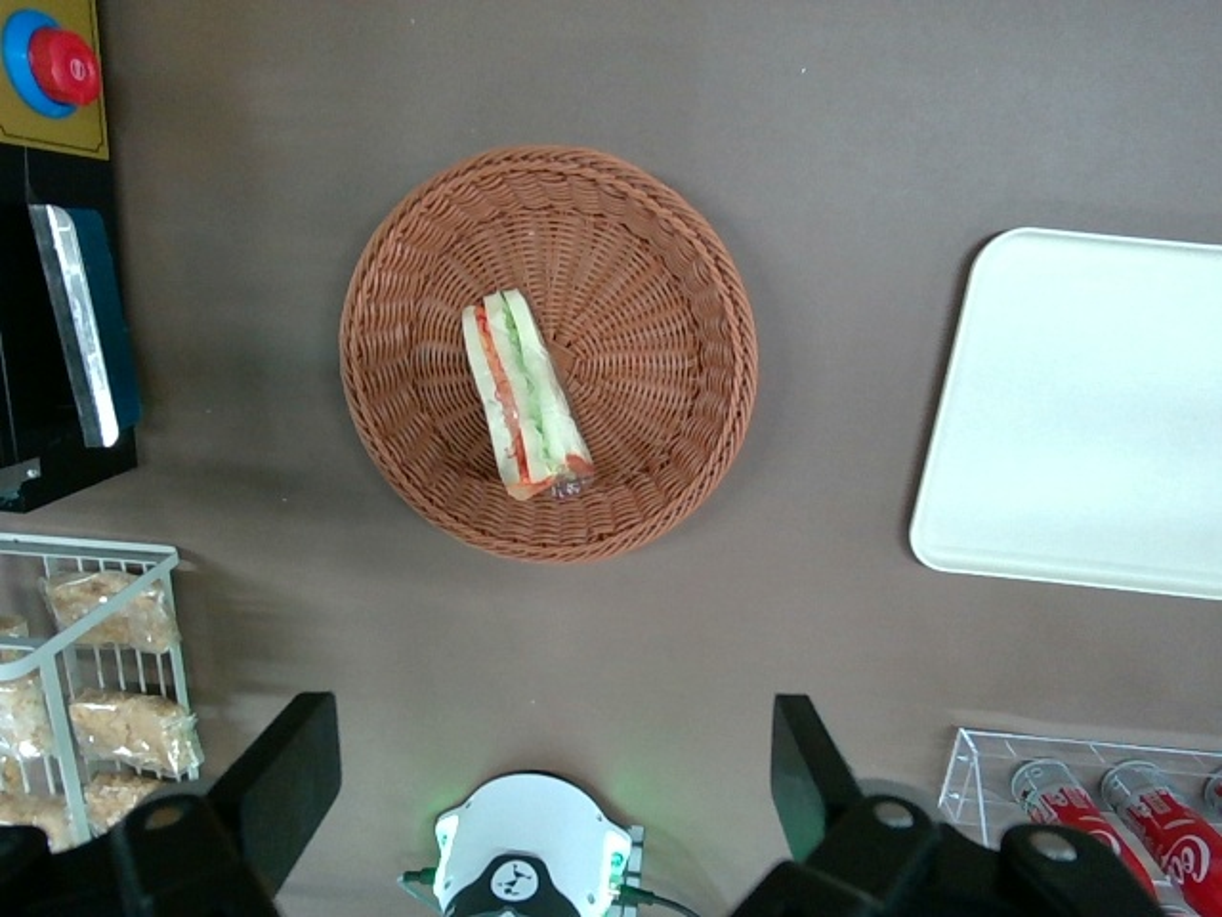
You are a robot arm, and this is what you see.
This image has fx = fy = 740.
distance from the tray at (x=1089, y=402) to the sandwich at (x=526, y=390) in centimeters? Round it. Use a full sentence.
The tray and the sandwich are 42 cm apart.
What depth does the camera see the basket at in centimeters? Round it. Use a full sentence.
From the lens, the basket is about 53 cm away.
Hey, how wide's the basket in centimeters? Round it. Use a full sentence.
The real-world width of the basket is close to 29 cm.
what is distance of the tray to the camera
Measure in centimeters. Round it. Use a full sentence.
The tray sits 55 cm from the camera.
